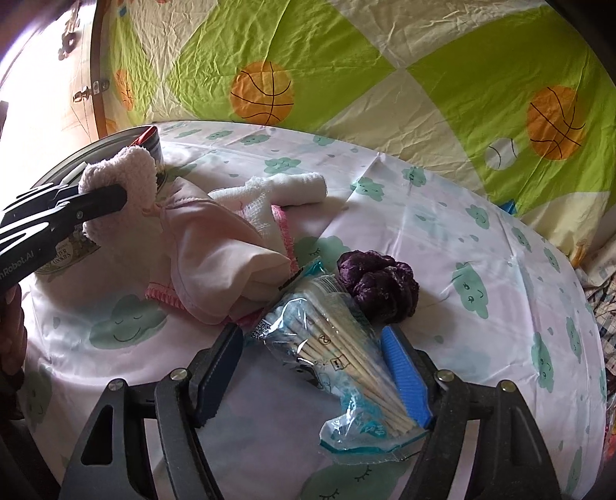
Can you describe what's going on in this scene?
A black gripper is reaching over a table spread with a pale cloth patterned with green cartoon shapes. On it are a bundle of pink and white cloths, a dark purple scrunchie and a clear plastic packet of thin sticks. Behind the table hangs a green and cream fabric with orange basketballs on it.

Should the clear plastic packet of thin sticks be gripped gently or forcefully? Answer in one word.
Gently

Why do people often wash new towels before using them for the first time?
Washing removes leftover finishes and loose lint, which helps the towels absorb water better.

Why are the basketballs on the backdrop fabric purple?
They aren't purple; the basketballs on the fabric are orange.

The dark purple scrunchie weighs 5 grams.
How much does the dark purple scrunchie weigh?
The dark purple scrunchie weighs 5 grams.

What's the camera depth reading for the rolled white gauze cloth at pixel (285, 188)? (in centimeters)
21.2

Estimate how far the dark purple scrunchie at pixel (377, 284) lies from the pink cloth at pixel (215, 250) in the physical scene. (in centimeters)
9.4

